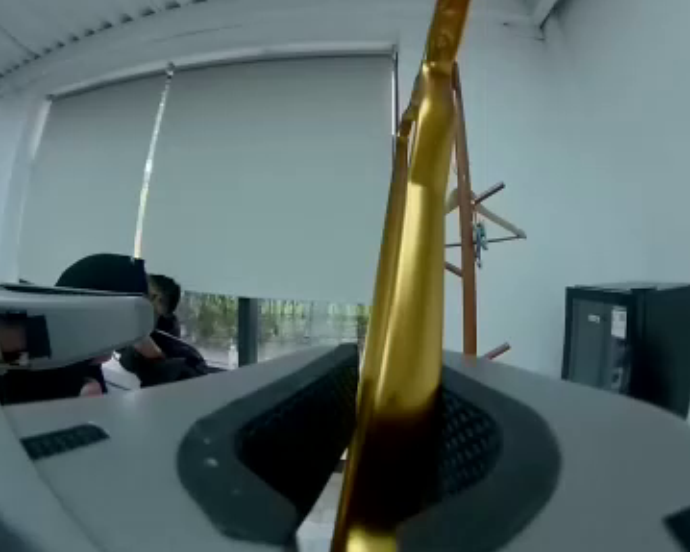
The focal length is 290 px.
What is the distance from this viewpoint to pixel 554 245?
1.340 metres

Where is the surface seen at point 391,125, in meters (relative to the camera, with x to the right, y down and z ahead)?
(0.281, -0.924, 1.625)

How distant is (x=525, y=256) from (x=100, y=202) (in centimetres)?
294.8

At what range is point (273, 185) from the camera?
5.627ft

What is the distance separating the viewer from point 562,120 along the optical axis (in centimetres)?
129.1

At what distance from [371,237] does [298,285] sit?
1.681 feet

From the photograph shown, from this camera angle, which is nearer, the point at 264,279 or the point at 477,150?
the point at 477,150

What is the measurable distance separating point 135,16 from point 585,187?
11.375 ft

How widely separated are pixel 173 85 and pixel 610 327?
294.2 cm

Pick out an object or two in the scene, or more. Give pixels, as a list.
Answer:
- gold clothes hanger (412, 239)

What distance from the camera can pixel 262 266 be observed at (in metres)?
1.749

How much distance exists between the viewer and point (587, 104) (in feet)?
3.592

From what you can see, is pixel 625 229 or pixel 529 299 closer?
pixel 625 229

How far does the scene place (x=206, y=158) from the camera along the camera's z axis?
5.777 ft

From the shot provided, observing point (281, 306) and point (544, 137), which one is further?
point (281, 306)

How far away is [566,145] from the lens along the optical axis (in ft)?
4.261

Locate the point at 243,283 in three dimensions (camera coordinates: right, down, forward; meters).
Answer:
(-0.619, 0.059, 1.770)

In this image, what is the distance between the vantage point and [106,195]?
189.6 centimetres
